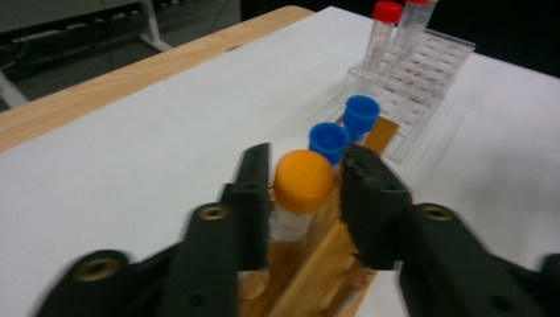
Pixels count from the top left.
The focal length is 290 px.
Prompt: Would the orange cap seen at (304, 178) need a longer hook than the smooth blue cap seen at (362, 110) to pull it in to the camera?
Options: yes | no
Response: no

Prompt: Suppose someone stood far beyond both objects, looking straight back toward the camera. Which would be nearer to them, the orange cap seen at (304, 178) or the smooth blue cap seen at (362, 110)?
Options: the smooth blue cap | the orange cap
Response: the smooth blue cap

